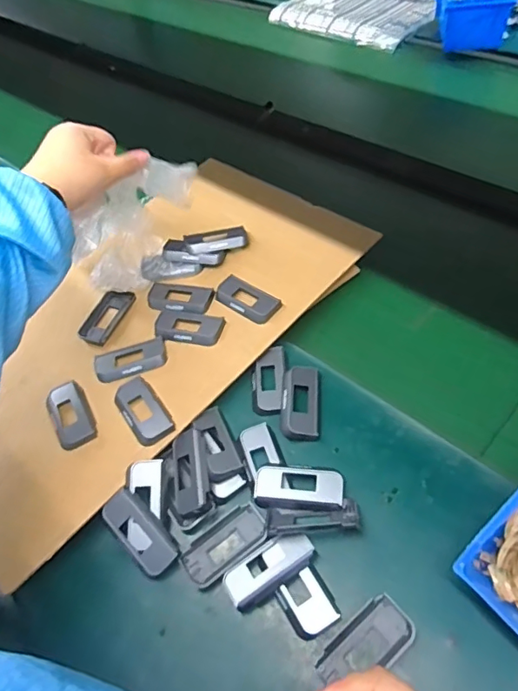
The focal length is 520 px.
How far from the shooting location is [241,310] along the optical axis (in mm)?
561

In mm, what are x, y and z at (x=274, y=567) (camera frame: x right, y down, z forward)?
(12, 176, 411)

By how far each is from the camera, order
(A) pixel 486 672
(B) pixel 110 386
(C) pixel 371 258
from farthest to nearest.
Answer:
(C) pixel 371 258 > (B) pixel 110 386 > (A) pixel 486 672

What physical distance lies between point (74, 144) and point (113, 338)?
20.0cm

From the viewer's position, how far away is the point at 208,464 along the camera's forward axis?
46.6 cm

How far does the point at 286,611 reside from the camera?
0.397 meters

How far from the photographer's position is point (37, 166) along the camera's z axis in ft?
1.574

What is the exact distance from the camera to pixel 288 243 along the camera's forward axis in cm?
61.8

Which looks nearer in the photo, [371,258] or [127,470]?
[127,470]

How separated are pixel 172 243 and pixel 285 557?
386 millimetres

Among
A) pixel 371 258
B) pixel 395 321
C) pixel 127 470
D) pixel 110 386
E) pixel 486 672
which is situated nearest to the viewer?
pixel 486 672

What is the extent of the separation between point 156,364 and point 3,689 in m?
0.338

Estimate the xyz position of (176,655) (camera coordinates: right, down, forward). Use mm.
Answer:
(-64, 240, 403)

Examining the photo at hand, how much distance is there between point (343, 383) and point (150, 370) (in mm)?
197

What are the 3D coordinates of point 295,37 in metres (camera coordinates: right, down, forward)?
(0.074, -0.614, 1.039)

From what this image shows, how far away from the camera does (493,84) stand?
32.56 inches

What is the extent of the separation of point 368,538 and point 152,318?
318mm

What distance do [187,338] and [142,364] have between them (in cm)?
5.5

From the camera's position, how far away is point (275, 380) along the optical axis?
52.1 centimetres

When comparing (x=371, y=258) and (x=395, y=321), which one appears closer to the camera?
(x=395, y=321)

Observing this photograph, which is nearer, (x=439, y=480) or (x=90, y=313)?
(x=439, y=480)

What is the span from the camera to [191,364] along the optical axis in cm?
53.5

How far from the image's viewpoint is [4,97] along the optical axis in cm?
123.9
